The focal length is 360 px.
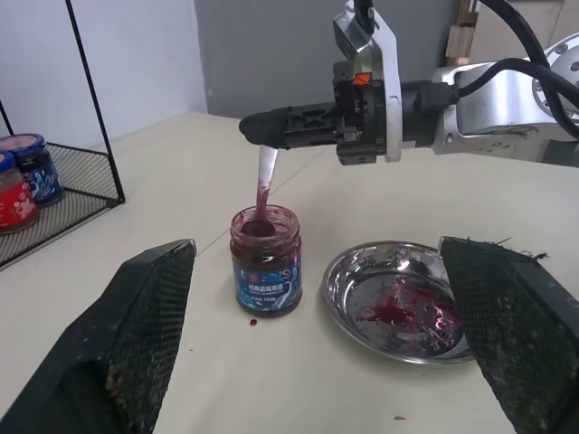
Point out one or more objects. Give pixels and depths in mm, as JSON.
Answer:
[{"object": "open jam jar", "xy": [264, 260], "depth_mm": 266}]

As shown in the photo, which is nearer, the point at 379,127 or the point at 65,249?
the point at 379,127

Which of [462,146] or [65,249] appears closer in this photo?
[462,146]

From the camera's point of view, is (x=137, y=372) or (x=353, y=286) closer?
(x=137, y=372)

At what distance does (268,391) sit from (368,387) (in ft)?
0.222

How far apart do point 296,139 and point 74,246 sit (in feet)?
0.950

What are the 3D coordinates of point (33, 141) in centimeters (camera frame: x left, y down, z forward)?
(32.5, -9.7, 45.3)

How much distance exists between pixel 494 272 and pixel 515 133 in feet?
0.641

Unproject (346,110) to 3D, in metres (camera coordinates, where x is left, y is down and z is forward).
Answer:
(-0.038, -0.071, 0.237)

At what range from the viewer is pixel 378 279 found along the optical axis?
32.5 centimetres

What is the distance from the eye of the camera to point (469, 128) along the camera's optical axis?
0.756ft

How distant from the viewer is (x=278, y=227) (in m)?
0.276

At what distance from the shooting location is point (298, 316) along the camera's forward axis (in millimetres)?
298

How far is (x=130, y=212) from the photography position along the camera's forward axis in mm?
454

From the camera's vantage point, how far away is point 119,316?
0.061 meters

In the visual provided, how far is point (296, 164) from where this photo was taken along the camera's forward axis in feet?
1.920

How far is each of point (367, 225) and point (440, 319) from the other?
15.2 centimetres

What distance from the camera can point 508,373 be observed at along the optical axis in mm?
71
